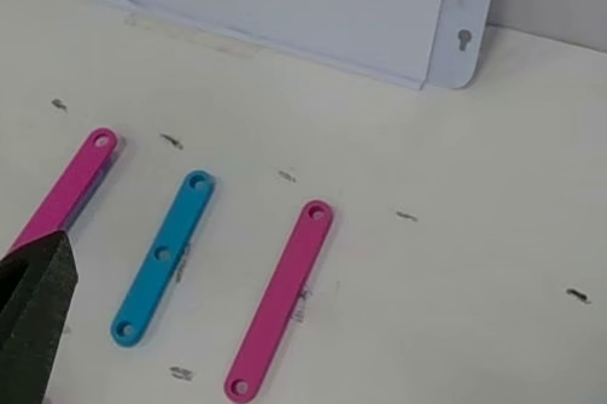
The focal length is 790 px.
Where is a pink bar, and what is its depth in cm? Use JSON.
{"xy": [254, 359], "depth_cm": 43.2}
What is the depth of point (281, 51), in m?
0.527
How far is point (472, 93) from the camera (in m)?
0.494
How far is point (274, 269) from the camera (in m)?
0.461
